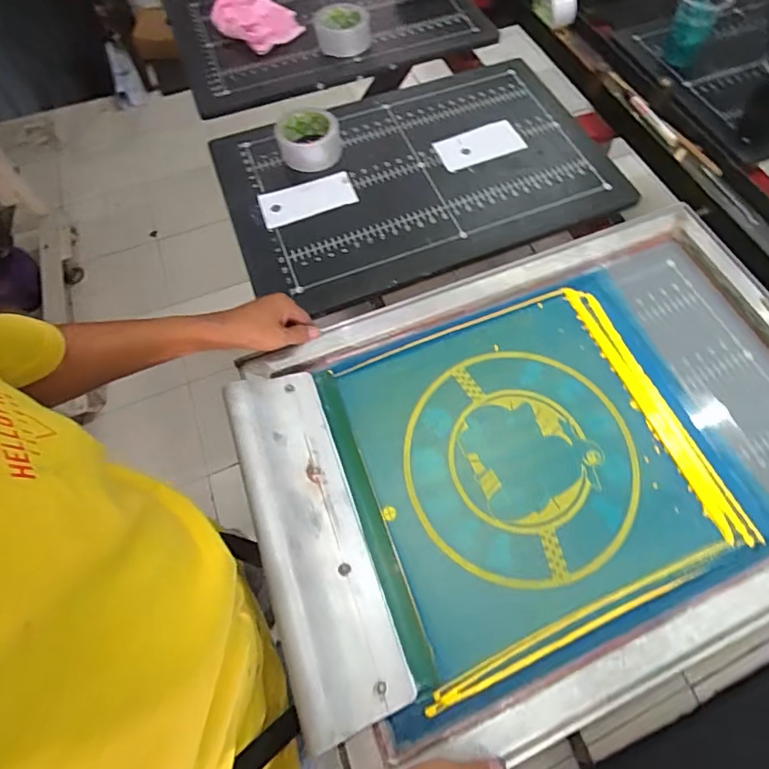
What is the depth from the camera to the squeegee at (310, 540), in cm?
52.4
